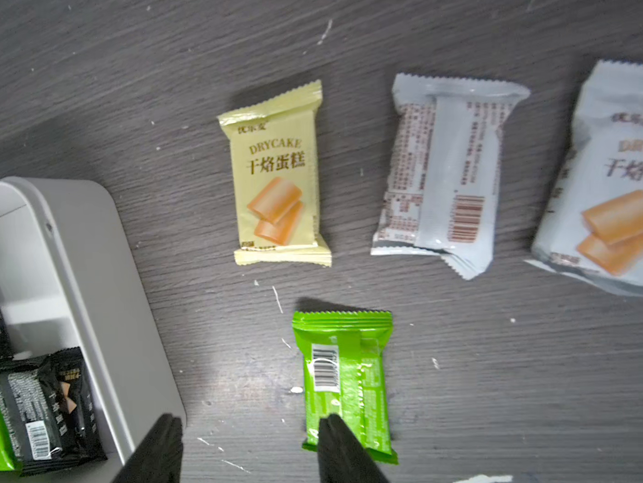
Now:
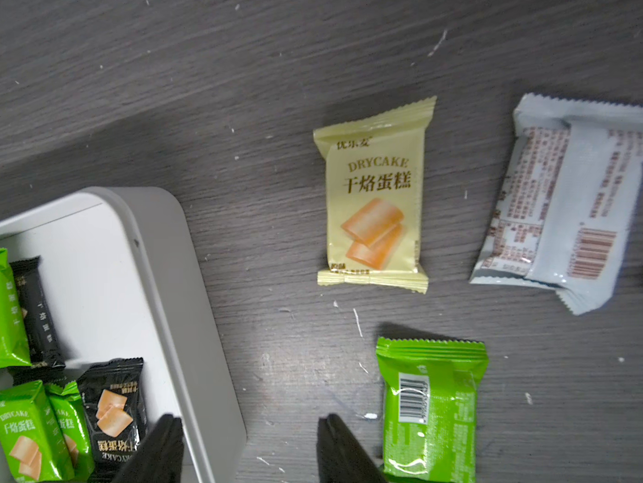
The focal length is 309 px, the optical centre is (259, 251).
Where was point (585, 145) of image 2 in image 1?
[449, 118]
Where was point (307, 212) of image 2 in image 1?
[224, 196]
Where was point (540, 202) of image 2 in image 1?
[418, 173]
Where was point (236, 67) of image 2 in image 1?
[151, 63]
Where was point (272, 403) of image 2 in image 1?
[207, 383]
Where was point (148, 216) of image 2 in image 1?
[66, 203]
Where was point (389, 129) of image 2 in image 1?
[281, 112]
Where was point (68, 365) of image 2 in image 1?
[16, 356]
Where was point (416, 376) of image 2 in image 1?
[327, 346]
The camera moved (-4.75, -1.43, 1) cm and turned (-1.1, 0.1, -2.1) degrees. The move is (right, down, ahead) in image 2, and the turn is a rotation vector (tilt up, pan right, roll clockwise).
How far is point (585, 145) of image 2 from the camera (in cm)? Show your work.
In image 1: (449, 118)
Lens distortion: small, but non-square pixels can throw off triangulation
Depth by eye ≈ 12.8 cm
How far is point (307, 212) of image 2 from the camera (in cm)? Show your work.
In image 1: (224, 196)
Lens distortion: small
With the camera's turn undone = (224, 196) rotated by (1.1, -0.1, 2.1) degrees = (225, 189)
Shift in x = 225 − 307 = -82 px
Pixels from centre = 225 − 259 = -34 px
Depth = (focal length × move right − pixels from centre × move ahead) ÷ shift = (309 × (-4.75) − (-34) × 1) ÷ (-82) = (-1467.75 − (-34)) ÷ (-82) = -1433.75 ÷ (-82) = 17.5 cm
